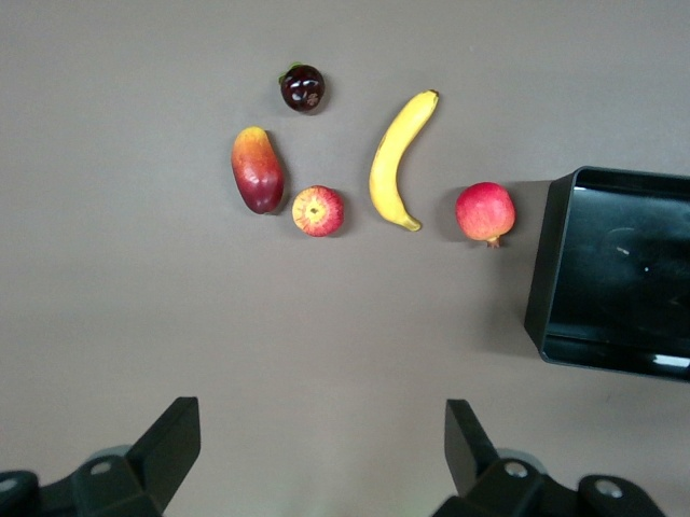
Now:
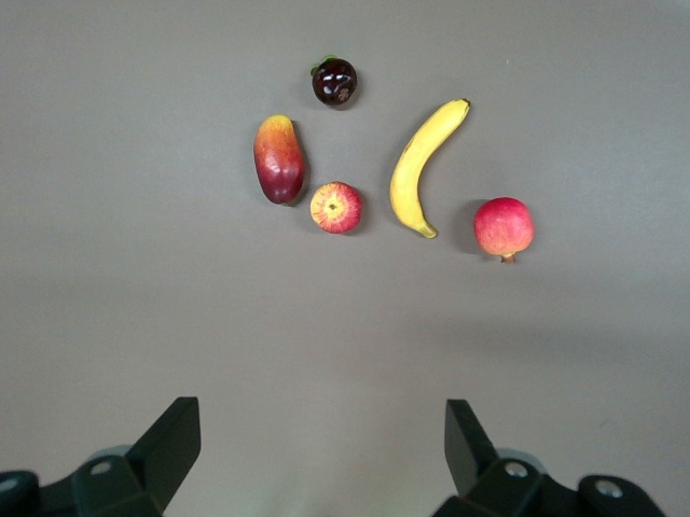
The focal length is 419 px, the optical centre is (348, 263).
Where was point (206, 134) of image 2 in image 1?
[184, 153]
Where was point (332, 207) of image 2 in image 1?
[314, 211]
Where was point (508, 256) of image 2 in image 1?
[493, 240]
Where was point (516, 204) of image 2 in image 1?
[495, 187]
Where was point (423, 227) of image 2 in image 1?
[406, 221]
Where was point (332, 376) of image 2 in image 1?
[334, 377]
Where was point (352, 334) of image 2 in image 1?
[349, 334]
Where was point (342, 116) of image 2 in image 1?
[315, 121]
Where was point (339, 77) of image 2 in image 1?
[306, 82]
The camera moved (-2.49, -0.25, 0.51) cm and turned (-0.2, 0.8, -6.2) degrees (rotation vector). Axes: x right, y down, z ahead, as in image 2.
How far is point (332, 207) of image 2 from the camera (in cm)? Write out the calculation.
In image 1: (314, 211)
Lens distortion: small
Corrected for the turn = (314, 211) rotated by (0.2, -0.8, 6.2) degrees = (314, 206)
Parallax in x = 314 - 332 = -18 px
Pixels from centre = 314 - 348 = -34 px
Depth = (focal length * move right - pixels from centre * move ahead) / parallax = (419 * (-2.49) - (-34) * 0.51) / (-18) = (-1043.31 - (-17.34)) / (-18) = -1025.97 / (-18) = 57.0 cm
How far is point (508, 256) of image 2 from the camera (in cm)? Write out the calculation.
In image 1: (493, 240)
Lens distortion: small
Corrected for the turn = (493, 240) rotated by (0.2, -0.8, 6.2) degrees = (488, 254)
Parallax in x = 488 - 508 = -20 px
Pixels from centre = 488 - 348 = 140 px
Depth = (focal length * move right - pixels from centre * move ahead) / parallax = (419 * (-2.49) - 140 * 0.51) / (-20) = (-1043.31 - 71.4) / (-20) = -1114.71 / (-20) = 55.7 cm
